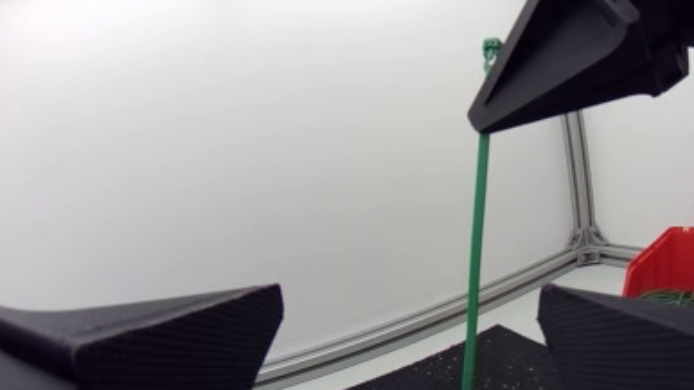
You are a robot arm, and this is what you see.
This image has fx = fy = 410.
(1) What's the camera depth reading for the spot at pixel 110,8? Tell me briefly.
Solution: 52.9 centimetres from the camera.
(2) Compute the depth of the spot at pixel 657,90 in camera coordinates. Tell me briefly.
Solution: Looks like 12.4 centimetres.
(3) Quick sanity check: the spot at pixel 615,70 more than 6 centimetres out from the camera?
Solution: yes
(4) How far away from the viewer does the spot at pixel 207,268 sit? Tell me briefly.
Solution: Looks like 60.4 centimetres.
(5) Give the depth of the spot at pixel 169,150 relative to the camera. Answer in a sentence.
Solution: The depth is 57.9 centimetres.
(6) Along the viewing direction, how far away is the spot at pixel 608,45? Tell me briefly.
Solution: Roughly 10.1 centimetres from the viewpoint.
